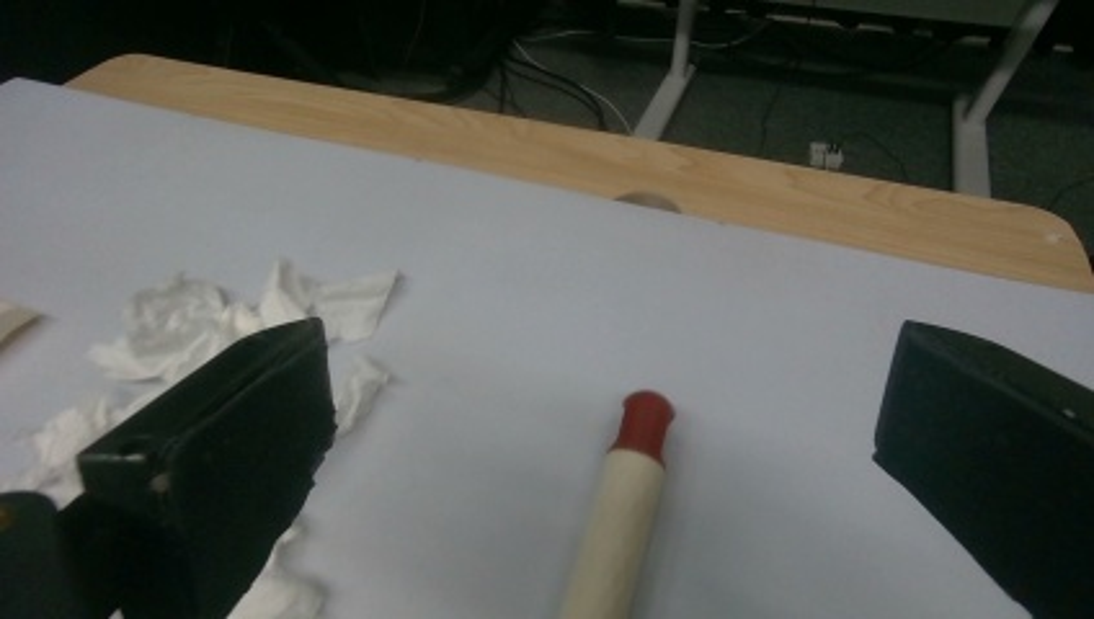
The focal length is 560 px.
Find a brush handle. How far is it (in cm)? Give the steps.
Location: (623, 514)
Endpoints: (593, 501), (653, 518)
Span in pixels = sqrt((653 - 593)^2 + (518 - 501)^2) = 62 px
True span ≈ 2.2 cm
Depth = focal length * true span / span in pixels = 560 * 2.2 / 62 = 19.9 cm
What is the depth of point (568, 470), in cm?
22.9
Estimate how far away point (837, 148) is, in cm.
141.4
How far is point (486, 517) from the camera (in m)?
0.218
